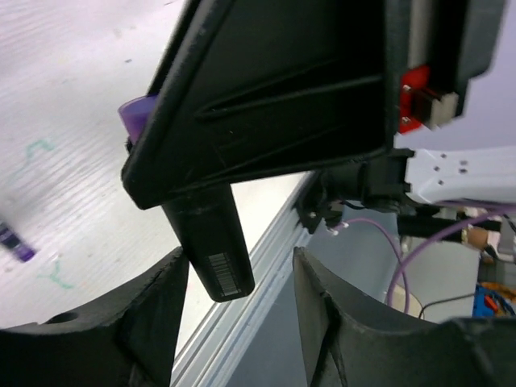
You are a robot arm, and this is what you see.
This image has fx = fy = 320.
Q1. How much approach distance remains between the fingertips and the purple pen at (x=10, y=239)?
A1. 2.8 centimeters.

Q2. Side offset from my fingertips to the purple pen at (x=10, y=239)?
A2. 14.8 centimeters left.

